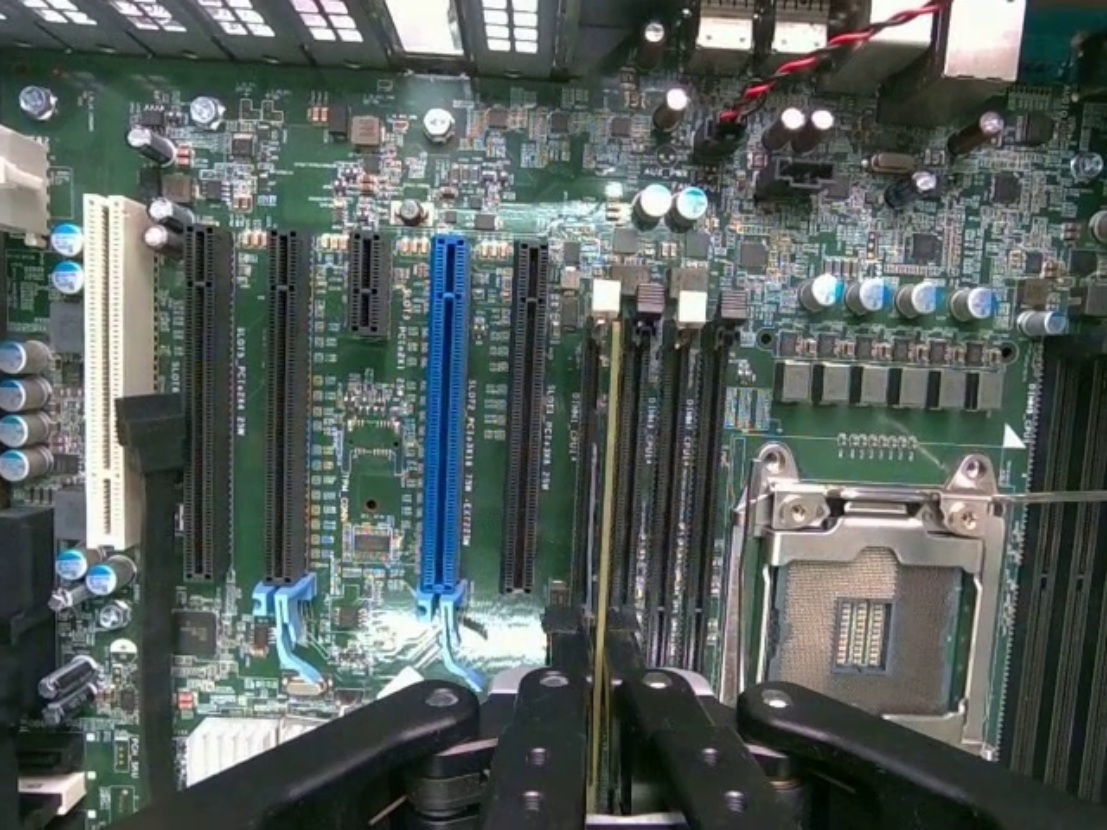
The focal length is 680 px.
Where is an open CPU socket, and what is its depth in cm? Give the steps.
Pixel: (865, 606)
Endpoints: (731, 580), (996, 605)
Span in the image = sqrt((996 - 731)^2 + (605 - 580)^2) = 266 px
Actual span: about 7.5 cm
Depth = focal length * actual span / span in the image = 680 * 7.5 / 266 = 19.2 cm
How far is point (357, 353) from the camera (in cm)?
17.8
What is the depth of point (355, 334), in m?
0.169
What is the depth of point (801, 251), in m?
0.179
